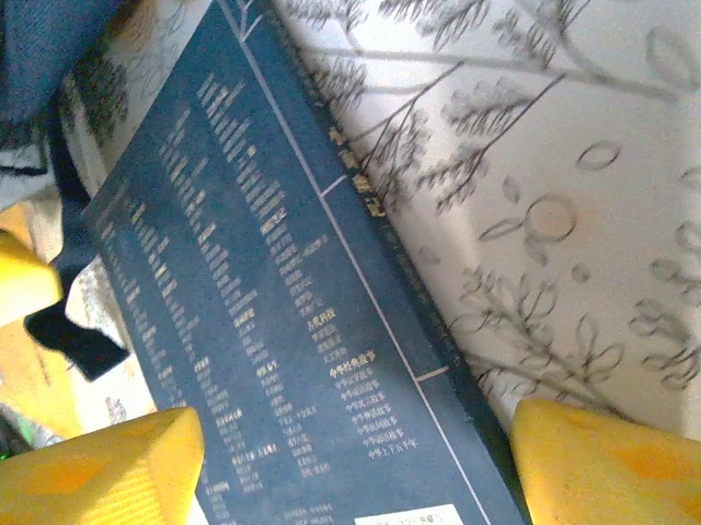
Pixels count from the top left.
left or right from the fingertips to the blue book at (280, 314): left
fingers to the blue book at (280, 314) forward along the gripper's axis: 3 cm
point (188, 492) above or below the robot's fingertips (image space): below
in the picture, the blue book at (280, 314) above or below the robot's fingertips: above
